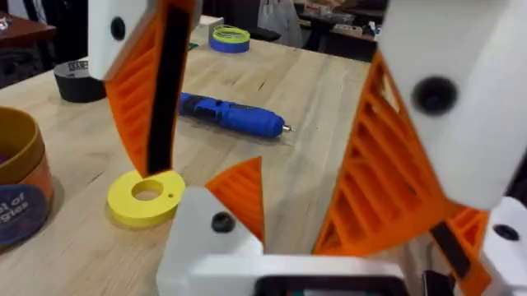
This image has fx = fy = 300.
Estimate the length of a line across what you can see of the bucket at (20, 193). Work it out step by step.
True span ~ 13.1 cm
Opposite edges: (26, 113), (26, 238)
Span in pixels = 238 - 113 = 125 px
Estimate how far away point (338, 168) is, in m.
0.46
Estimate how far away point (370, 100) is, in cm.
11.7
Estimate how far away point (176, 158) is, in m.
0.44
